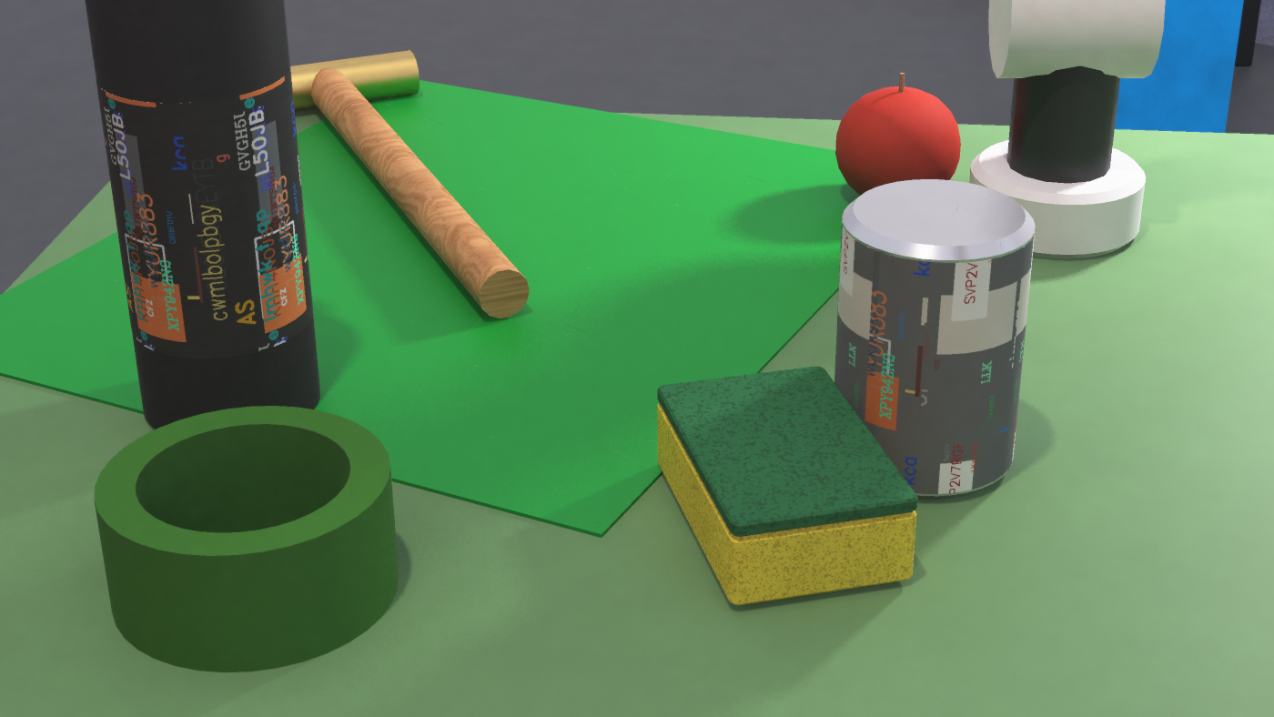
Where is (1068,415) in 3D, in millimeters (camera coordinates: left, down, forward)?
(-185, 24, 825)

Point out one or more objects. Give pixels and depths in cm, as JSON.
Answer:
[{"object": "sponge", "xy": [784, 485], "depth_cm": 70.2}, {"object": "can", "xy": [935, 328], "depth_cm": 72.5}]

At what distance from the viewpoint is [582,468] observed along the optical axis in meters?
0.785

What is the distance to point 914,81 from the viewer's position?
3.291 meters

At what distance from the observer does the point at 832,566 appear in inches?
27.44

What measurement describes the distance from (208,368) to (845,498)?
0.272 m

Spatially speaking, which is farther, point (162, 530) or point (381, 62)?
point (381, 62)

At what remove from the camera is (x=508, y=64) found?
11.111 ft

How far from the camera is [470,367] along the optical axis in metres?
0.865

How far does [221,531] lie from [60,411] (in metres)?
0.137

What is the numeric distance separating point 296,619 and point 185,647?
0.040 metres

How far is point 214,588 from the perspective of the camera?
650 mm

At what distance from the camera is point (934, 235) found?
0.723 metres

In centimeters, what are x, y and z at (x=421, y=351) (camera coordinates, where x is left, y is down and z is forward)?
(9.8, -0.3, 87.9)

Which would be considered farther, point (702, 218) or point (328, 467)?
point (702, 218)

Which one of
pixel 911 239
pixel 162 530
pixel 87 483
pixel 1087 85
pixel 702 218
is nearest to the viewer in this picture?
pixel 162 530

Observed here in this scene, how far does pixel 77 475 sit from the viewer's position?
2.577 feet

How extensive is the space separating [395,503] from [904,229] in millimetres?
227
